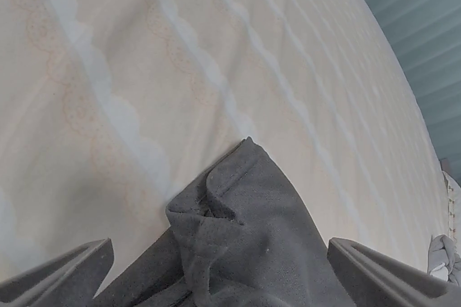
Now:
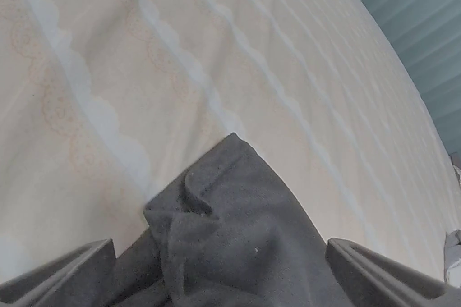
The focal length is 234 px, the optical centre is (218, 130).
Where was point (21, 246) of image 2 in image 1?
[44, 250]
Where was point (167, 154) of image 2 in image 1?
[185, 156]
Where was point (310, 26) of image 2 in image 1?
[318, 28]
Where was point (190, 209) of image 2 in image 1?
[211, 212]
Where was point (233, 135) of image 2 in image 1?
[249, 139]
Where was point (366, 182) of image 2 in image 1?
[362, 186]
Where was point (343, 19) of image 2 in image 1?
[348, 21]
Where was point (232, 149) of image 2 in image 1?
[249, 153]
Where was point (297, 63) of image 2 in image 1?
[306, 66]
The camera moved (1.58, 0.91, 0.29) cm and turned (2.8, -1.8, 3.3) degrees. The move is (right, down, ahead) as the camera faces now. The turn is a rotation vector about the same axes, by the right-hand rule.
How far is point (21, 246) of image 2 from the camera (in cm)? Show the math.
In image 1: (44, 250)
Lens distortion: too large to triangulate
Depth by eye ≈ 7.5 cm
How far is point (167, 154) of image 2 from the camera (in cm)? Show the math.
In image 1: (185, 156)
Lens distortion: small
Without the rotation = (185, 156) rotated by (-2.8, 1.8, -3.3) degrees = (194, 169)
Parallax in x = 194 − 167 = 27 px
Pixels from centre = 194 − 218 = -24 px
Depth = (focal length × move right − pixels from centre × move ahead) ÷ parallax = (234 × 1.58 − (-24) × 0.29) ÷ 27 = (369.72 − (-6.96)) ÷ 27 = 376.68 ÷ 27 = 14.0 cm
